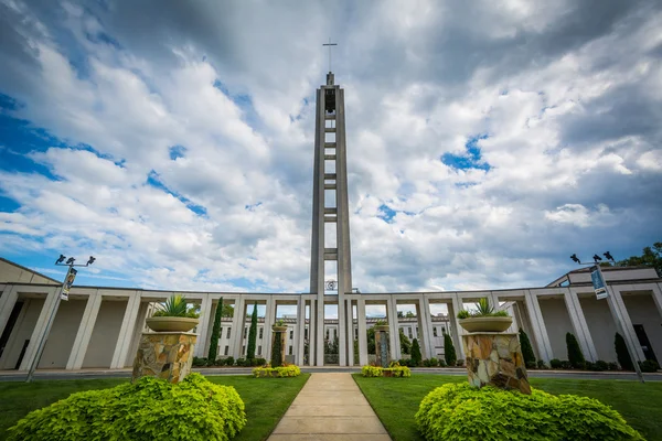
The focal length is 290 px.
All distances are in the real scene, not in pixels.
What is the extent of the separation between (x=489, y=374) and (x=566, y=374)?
19085 millimetres

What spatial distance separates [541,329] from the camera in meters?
25.1

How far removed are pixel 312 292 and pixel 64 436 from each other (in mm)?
27109

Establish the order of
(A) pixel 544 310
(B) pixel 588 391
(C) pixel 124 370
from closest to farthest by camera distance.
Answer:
(B) pixel 588 391, (C) pixel 124 370, (A) pixel 544 310

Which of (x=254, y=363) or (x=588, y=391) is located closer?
(x=588, y=391)

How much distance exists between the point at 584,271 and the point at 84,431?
3958cm

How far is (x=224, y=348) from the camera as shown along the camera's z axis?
52.0 m

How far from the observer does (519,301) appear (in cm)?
2962

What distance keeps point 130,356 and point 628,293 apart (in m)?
46.0

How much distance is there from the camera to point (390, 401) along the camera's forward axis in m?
9.03

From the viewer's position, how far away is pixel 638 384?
1239 cm

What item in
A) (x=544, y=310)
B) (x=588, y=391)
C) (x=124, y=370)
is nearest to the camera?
(x=588, y=391)

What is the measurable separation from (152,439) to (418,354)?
26159 millimetres

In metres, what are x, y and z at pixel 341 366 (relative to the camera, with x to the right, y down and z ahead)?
(0.98, 13.72, 26.77)

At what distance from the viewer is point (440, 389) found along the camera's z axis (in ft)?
21.1

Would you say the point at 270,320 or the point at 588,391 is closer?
the point at 588,391

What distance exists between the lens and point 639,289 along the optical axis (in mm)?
22969

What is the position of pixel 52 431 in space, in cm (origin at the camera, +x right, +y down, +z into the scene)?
(-408, 309, 417)

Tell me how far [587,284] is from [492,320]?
27.0 meters

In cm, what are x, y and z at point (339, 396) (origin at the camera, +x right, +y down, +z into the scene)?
(30, 629, 1020)

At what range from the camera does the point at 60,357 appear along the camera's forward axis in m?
26.5

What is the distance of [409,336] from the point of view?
63.2 metres

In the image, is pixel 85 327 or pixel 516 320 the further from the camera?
pixel 516 320
